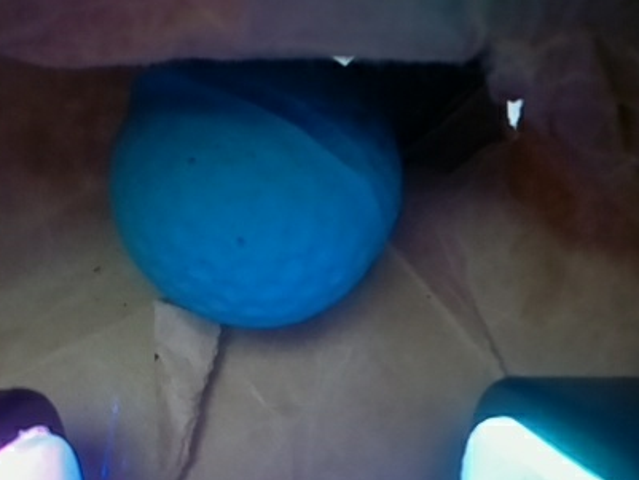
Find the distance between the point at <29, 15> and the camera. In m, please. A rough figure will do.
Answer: The camera is 0.05 m from the point at <29, 15>.
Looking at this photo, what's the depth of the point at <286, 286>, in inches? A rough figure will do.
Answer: The point at <286, 286> sits about 3 in away.
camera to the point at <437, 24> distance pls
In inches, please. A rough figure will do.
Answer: Roughly 2 in from the viewpoint.
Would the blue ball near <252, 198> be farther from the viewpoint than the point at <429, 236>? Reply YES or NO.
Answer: NO.
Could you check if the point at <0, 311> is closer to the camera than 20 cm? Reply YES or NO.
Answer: YES.
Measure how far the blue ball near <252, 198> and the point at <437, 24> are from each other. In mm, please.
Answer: Roughly 27 mm.
